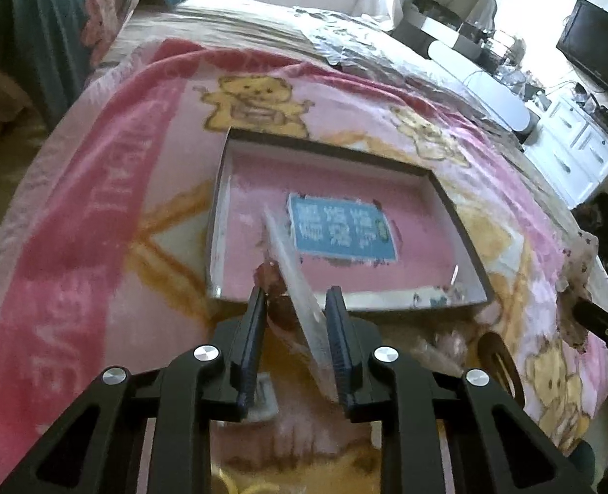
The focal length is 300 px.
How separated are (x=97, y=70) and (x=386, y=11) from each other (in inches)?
102.89

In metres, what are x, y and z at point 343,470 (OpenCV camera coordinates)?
(0.031, 0.168, 0.181)

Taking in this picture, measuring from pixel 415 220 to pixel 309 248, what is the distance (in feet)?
0.567

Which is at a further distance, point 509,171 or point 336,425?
point 509,171

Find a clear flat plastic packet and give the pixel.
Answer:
(295,284)

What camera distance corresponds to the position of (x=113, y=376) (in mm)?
61

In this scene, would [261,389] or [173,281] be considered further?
[173,281]

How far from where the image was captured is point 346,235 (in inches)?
13.00

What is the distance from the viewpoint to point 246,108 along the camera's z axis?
1.447 feet

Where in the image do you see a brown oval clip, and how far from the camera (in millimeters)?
[500,361], 266 millimeters

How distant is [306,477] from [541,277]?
0.509 m

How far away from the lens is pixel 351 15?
218.9 centimetres

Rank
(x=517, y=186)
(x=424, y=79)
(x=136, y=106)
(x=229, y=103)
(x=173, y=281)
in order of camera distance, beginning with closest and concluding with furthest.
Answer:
(x=173, y=281) < (x=136, y=106) < (x=229, y=103) < (x=517, y=186) < (x=424, y=79)

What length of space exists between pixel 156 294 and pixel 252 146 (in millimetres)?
216

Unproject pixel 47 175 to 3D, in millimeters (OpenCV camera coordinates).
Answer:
(-288, -74, 244)

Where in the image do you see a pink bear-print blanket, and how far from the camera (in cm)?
(98, 215), 25.3 cm

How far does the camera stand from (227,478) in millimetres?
156

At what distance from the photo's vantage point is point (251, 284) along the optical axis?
258 mm

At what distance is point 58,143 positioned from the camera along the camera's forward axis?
0.258 m

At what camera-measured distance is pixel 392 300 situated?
29.6cm

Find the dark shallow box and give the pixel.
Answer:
(221, 185)
